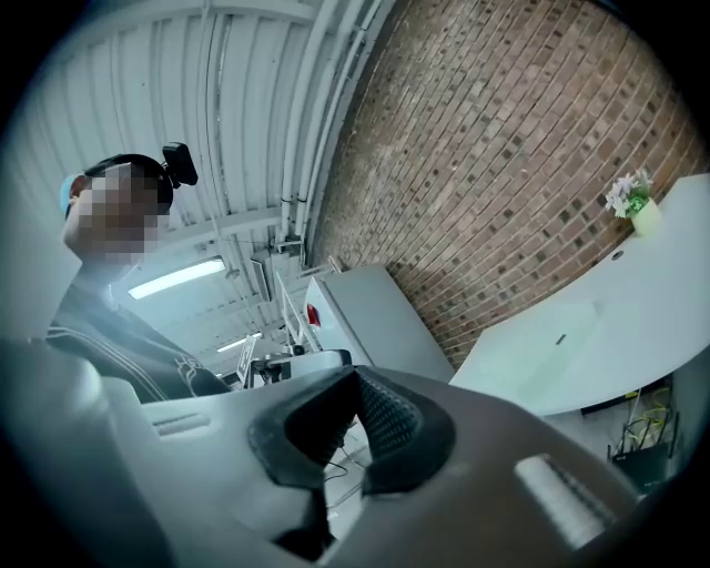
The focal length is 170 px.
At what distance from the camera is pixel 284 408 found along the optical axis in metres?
0.059

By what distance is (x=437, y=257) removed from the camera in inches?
36.86

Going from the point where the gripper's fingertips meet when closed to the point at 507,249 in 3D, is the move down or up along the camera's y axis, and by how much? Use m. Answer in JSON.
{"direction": "up", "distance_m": 0.211}

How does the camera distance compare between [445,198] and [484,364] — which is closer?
[484,364]

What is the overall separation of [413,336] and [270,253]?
2.074m

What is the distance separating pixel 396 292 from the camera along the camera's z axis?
1.144m

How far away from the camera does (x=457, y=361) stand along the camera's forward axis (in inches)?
39.50

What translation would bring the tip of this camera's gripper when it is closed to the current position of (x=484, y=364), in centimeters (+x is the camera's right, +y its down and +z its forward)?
(49.9, 25.7, 40.3)

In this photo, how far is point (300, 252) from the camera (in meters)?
2.266

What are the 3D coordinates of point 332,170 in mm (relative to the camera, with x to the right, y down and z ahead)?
(-219, -1087, 1435)

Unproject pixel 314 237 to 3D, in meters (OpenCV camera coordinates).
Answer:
(-0.544, -0.606, 2.183)

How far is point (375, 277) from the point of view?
3.738 feet

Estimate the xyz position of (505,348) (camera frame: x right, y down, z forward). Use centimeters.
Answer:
(57.5, 25.2, 49.1)

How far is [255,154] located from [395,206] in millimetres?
1411

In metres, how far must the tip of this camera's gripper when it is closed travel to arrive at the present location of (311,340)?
1.291

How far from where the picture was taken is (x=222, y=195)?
1348 millimetres

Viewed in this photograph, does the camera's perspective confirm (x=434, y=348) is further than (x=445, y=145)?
Yes

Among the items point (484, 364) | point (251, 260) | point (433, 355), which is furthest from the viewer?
point (251, 260)

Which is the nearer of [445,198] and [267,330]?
[445,198]

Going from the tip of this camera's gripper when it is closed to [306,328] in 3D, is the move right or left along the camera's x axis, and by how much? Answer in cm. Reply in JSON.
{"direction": "left", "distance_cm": 38.5}

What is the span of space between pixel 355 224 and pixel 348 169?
48.4cm

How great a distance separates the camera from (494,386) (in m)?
0.366

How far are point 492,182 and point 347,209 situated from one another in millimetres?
1138

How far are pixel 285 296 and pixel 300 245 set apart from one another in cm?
79.0

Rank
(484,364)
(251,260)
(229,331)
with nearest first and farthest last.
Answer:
(484,364) < (251,260) < (229,331)

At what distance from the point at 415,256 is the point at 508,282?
22.33 inches

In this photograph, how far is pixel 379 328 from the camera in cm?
93.2
